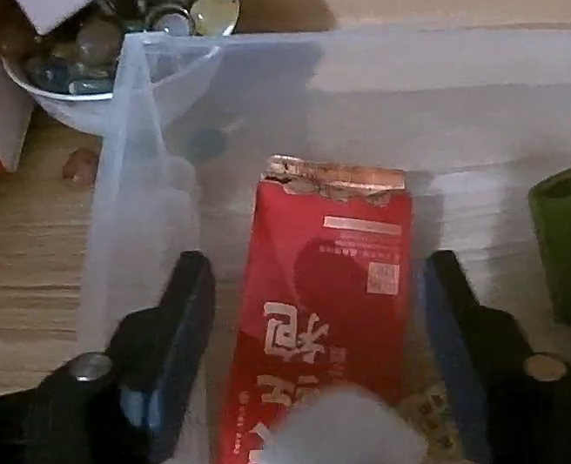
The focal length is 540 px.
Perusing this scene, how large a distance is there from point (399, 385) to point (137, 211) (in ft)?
0.323

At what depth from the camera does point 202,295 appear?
115 mm

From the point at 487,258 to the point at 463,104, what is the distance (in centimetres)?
6.3

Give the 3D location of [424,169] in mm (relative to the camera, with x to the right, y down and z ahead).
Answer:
(61, -27, 228)

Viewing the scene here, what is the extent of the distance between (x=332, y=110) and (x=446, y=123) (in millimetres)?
49

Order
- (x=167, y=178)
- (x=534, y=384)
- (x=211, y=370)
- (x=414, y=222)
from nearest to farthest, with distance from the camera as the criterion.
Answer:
(x=534, y=384)
(x=211, y=370)
(x=167, y=178)
(x=414, y=222)

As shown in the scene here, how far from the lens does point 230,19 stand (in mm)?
209

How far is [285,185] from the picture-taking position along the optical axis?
0.186m

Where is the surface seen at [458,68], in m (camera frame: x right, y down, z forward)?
(0.063, -0.059, 0.181)

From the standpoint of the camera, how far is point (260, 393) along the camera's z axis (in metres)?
0.164

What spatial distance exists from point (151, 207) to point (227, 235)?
0.049m

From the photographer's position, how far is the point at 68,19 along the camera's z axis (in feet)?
0.614

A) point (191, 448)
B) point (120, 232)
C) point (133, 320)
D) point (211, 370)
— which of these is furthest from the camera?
point (211, 370)

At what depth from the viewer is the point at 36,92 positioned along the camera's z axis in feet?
0.609

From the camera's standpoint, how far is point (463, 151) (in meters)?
0.222

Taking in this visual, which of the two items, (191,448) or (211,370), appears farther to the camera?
(211,370)

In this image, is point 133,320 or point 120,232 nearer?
point 133,320

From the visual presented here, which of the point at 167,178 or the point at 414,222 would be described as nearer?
the point at 167,178

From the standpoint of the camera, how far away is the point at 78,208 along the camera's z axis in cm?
22.0

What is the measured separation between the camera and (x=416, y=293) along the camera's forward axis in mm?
196

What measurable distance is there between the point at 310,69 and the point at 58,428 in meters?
0.142

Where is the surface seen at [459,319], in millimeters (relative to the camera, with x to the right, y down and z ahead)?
(32, 17, 96)

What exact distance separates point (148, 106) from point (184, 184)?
4.5 cm
